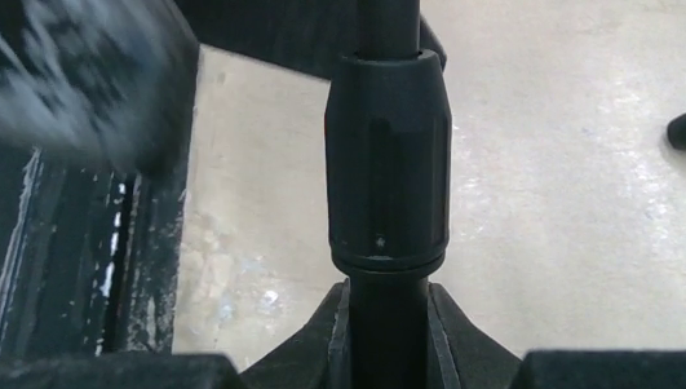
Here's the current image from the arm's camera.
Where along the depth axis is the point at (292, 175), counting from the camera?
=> 337 mm
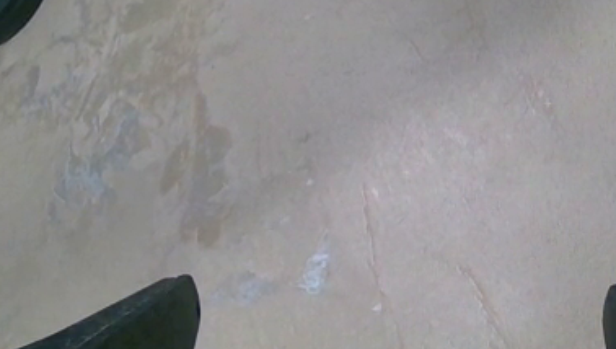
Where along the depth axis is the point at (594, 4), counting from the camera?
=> 261 mm
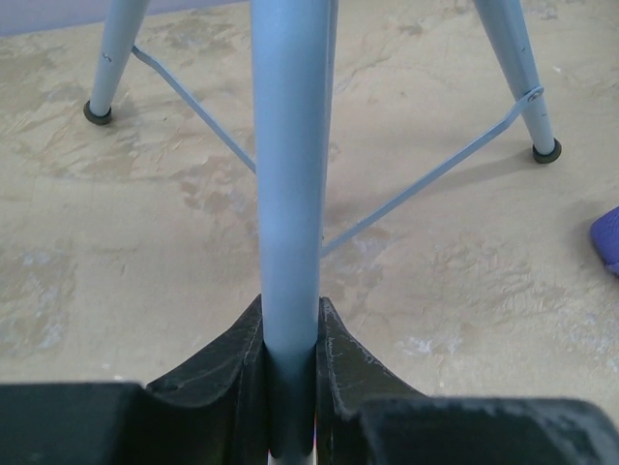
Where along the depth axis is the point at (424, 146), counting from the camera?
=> 338 mm
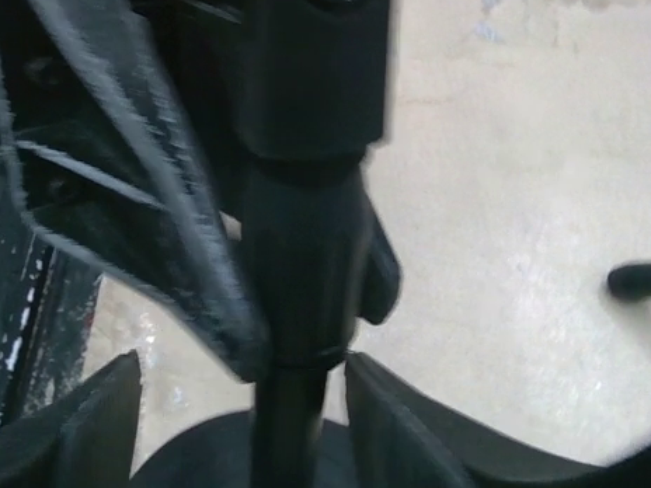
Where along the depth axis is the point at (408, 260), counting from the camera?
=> 351 mm
